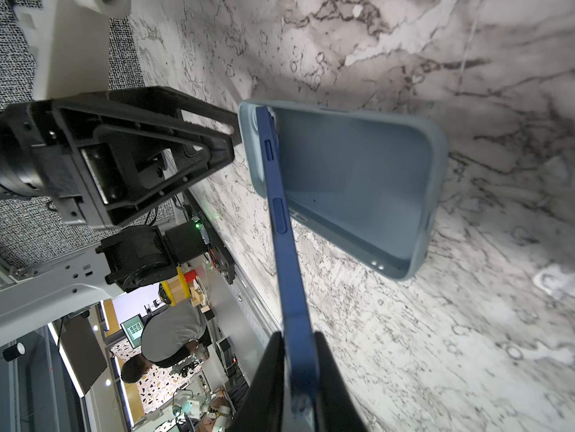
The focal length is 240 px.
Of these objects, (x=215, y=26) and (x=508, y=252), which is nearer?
(x=508, y=252)

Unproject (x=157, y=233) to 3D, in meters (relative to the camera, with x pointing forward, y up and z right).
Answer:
(0.418, -0.027, -0.216)

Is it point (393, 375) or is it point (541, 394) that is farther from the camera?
point (393, 375)

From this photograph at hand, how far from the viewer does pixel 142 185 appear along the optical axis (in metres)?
0.16

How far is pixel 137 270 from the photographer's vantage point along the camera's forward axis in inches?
14.67

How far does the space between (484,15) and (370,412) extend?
254 millimetres

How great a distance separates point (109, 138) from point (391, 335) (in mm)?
198

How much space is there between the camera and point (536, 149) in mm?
68

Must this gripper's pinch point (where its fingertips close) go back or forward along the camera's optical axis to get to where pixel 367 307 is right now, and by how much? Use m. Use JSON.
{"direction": "forward", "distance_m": 0.063}

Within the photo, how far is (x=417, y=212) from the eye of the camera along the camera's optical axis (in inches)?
4.12

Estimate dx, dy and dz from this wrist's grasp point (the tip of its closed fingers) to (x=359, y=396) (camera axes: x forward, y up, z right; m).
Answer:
(0.115, -0.099, 0.059)

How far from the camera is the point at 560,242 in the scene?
2.79 inches

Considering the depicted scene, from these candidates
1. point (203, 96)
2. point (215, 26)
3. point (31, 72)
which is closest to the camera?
point (215, 26)

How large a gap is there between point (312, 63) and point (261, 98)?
0.191 ft

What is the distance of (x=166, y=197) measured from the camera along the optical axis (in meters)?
0.16

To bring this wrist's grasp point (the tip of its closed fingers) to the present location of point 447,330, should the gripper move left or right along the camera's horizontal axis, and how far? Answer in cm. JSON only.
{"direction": "right", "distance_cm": 7.5}

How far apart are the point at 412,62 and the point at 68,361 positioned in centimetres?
102.0

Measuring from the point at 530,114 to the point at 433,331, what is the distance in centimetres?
10.1

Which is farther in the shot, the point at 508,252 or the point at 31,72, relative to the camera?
the point at 31,72

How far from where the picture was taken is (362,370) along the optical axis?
0.19m

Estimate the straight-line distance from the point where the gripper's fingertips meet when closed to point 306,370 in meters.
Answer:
0.03

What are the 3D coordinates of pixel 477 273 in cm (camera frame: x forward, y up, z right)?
(9.5, -2.2, 7.7)

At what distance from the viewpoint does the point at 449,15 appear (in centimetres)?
7.3

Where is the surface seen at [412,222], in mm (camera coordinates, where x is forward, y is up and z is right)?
(108, -3, 58)

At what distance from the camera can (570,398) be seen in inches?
3.30

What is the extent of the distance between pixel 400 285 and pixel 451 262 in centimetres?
3.4

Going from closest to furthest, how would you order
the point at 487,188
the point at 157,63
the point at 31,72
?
the point at 487,188 → the point at 157,63 → the point at 31,72
